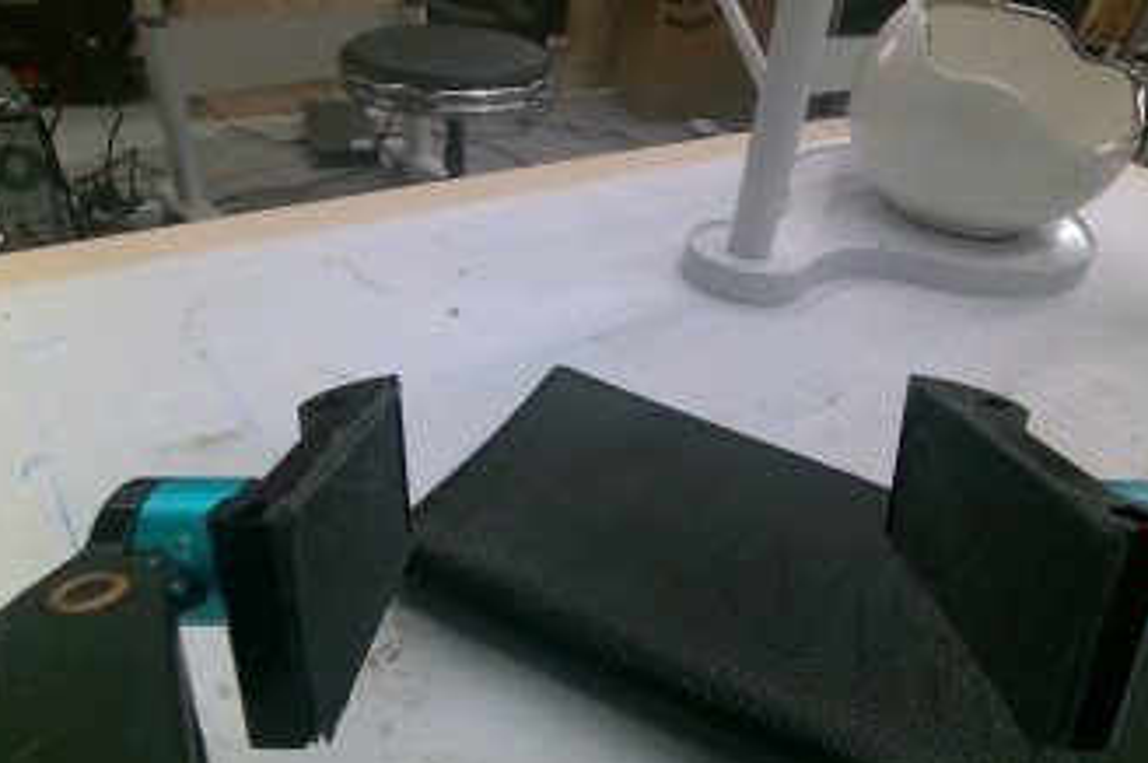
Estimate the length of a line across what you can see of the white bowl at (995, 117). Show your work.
Physical size ≈ 13.6 cm
Edges: (851, 114), (1138, 127)
Size in pixels = sqrt((1138 - 851)^2 + (127 - 114)^2) = 287 px
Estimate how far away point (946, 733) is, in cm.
15.8
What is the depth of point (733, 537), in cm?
19.7
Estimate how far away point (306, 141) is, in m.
2.059
